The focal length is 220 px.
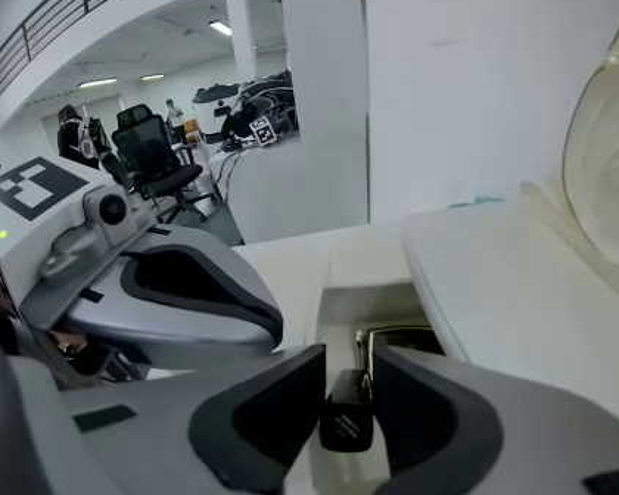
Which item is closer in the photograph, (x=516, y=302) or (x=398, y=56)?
(x=516, y=302)

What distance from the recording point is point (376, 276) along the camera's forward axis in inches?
9.63

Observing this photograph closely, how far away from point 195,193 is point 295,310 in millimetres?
2627

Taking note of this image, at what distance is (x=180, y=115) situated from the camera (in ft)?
11.86

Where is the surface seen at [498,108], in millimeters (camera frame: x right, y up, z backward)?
(212, 162, -170)

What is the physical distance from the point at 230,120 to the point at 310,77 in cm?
35.2

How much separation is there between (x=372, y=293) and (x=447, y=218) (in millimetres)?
88

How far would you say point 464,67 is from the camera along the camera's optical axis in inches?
7.89

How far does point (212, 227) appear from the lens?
1.97 metres

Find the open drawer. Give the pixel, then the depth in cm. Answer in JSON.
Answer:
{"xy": [373, 302], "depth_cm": 16.7}

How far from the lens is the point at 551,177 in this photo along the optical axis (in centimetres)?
10.5

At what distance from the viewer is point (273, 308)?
0.11 metres

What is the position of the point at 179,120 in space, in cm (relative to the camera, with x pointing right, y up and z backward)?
(-251.6, 230.0, -363.2)

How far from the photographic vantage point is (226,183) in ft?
2.68

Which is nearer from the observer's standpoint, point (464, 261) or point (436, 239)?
point (464, 261)

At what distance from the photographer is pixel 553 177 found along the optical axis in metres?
0.10

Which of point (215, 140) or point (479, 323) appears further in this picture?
point (215, 140)

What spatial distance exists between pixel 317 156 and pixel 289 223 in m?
0.30
